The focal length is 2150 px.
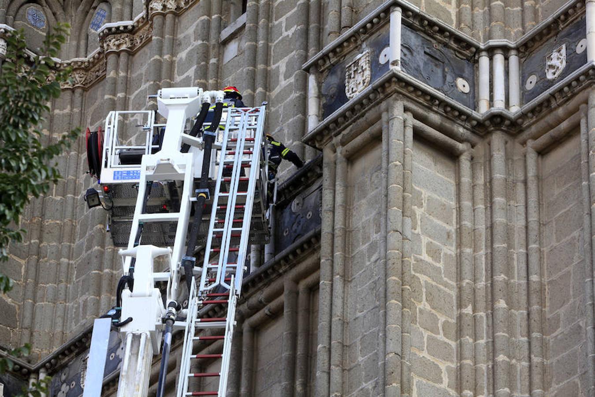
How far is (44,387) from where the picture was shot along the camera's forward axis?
59.4 feet

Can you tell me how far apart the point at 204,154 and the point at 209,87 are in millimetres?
5979

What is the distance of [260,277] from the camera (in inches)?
1051

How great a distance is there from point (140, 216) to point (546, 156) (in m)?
4.68

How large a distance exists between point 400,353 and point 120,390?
9.58 ft

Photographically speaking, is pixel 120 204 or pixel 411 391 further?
pixel 120 204

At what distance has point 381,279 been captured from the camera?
2295 cm

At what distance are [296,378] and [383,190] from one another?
2.87 m

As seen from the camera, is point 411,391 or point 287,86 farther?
point 287,86

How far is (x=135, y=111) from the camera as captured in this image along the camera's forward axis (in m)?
28.1

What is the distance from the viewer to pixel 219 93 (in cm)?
2614

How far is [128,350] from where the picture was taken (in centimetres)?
2216

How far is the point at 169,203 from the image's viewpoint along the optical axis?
25.8 m

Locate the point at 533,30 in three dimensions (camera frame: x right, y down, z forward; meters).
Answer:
(2.73, -1.94, 24.81)

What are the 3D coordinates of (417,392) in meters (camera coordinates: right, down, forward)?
(1.25, 2.01, 22.30)

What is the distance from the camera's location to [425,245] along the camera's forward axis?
23609 mm

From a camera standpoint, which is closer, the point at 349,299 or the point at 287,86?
the point at 349,299

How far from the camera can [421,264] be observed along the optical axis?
2336cm

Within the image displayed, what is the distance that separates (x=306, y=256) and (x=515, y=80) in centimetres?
335

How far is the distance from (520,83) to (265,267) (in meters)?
4.06

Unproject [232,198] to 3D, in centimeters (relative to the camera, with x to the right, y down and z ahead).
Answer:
(-76, 0, 2497)
